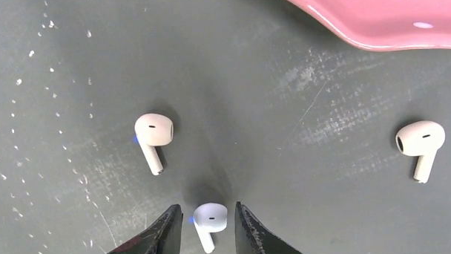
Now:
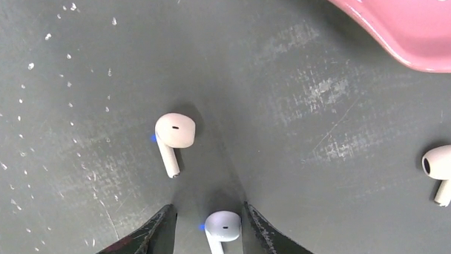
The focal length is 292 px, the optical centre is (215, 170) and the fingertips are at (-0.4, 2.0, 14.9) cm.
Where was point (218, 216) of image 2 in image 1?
[204, 207]
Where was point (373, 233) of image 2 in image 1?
[357, 215]
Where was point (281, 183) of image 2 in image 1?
[261, 172]
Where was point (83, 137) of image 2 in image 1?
[72, 143]
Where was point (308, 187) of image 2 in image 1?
[288, 174]
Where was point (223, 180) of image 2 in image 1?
[206, 173]
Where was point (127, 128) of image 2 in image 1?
[111, 131]
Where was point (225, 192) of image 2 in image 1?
[209, 185]
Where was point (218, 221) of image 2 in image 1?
[205, 213]
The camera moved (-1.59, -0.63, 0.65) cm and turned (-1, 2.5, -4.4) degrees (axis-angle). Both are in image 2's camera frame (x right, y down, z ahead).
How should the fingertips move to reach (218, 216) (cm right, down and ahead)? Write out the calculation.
Match in image 1: (204, 207)
Lens distortion: small
With the camera's turn undone = (204, 207) rotated by (1, -2.5, 4.4) degrees = (189, 200)
Shift in x = 189 − 218 = -29 px
Pixels from centre = 189 − 215 = -26 px
Depth = (focal length × move right − pixels from centre × move ahead) / shift = (292 × (-1.59) − (-26) × 0.65) / (-29) = (-464.28 − (-16.9)) / (-29) = -447.38 / (-29) = 15.4 cm
Right of the camera = (x − centre x) × depth / focal length = (218 − 215) × 15.4 / 292 = 0.2 cm
Down from the camera = (y − centre y) × depth / focal length = (216 − 170) × 15.4 / 292 = 2.4 cm
Offset = (right, down, depth) − fingertips = (0.2, 2.4, 15.4) − (-0.4, 2.0, 14.9) = (0.6, 0.4, 0.5) cm
Between the fingers? yes
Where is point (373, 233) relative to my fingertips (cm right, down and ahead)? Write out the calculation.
Match in image 1: (357, 215)
Lens distortion: small
With the camera's turn undone = (357, 215) rotated by (1, -2.5, 4.4) degrees = (338, 219)
Shift in x = 338 − 373 = -35 px
Pixels from centre = 338 − 215 = 123 px
Depth = (focal length × move right − pixels from centre × move ahead) / shift = (292 × (-1.59) − 123 × 0.65) / (-35) = (-464.28 − 79.95) / (-35) = -544.23 / (-35) = 15.5 cm
Right of the camera = (x − centre x) × depth / focal length = (373 − 215) × 15.5 / 292 = 8.4 cm
Down from the camera = (y − centre y) × depth / focal length = (233 − 170) × 15.5 / 292 = 3.3 cm
Offset = (right, down, depth) − fingertips = (8.4, 3.3, 15.5) − (-0.4, 2.0, 14.9) = (8.8, 1.3, 0.6) cm
Between the fingers? no
